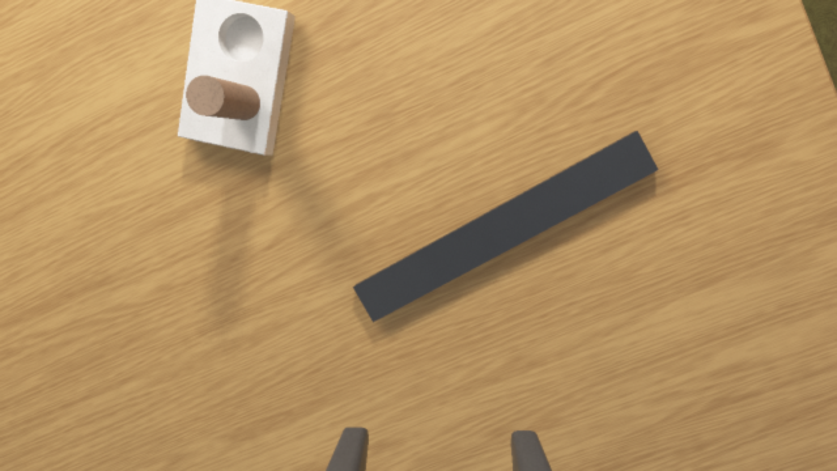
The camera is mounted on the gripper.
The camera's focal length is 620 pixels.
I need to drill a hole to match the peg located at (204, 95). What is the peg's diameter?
2.0 centimeters.

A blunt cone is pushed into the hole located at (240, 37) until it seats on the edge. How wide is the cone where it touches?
2.6 centimeters.

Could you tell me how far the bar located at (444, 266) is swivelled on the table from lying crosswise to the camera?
30 degrees.

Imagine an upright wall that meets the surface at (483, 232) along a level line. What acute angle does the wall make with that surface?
90 degrees.

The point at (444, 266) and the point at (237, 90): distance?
14.7 centimeters.

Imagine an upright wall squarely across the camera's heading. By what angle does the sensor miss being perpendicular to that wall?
10 degrees.

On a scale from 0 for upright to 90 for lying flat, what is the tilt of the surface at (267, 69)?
90 degrees.

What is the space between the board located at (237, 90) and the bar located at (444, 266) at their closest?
9.1 centimeters.

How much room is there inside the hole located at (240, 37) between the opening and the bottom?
1.0 centimeters.

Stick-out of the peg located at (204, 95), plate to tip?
4.8 centimeters.

